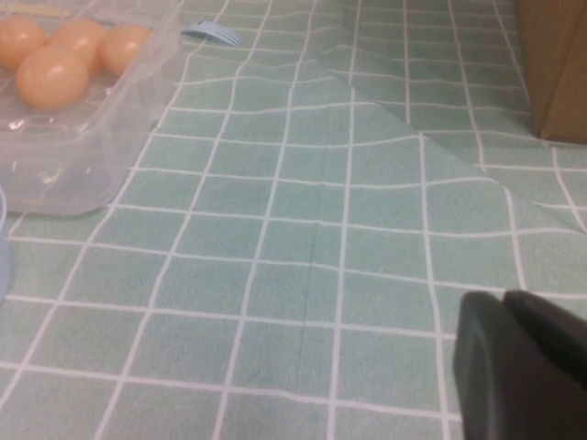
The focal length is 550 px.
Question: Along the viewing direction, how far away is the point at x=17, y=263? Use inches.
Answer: 12.1

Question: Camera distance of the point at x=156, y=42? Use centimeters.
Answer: 38.6

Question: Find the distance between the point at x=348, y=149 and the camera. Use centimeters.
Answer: 38.9

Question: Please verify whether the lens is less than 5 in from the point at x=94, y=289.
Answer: no

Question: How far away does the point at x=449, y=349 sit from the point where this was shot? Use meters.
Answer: 0.264

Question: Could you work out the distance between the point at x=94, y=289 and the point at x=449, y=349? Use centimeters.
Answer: 18.3

